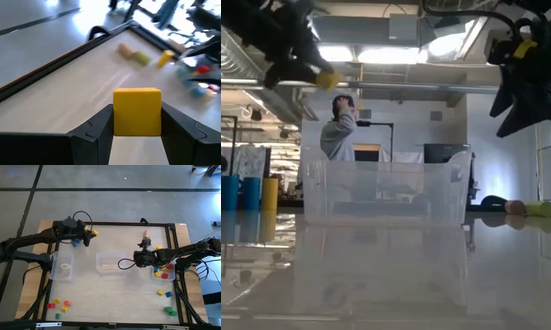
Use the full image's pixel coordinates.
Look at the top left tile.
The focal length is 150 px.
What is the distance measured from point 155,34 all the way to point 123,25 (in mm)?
154

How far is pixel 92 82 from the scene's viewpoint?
42.1 centimetres

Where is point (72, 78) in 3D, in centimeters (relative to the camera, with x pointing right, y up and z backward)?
(-10.3, 1.1, -40.9)

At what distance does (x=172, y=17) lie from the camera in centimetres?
252.4

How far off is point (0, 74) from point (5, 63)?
146mm

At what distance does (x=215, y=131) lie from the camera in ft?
0.20

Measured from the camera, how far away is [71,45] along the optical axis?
1.86 meters

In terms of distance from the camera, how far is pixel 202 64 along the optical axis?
575 millimetres

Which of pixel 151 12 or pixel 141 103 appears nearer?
pixel 141 103

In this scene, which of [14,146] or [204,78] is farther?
[204,78]

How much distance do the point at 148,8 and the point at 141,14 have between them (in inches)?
7.47

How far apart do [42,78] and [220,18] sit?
1.404 feet

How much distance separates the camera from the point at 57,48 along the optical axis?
5.752 ft

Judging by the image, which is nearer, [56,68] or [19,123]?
[19,123]

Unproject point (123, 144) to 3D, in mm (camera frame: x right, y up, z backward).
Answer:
(30, -139, -336)

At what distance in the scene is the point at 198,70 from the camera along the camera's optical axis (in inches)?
22.42

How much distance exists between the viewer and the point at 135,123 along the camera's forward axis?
0.09m
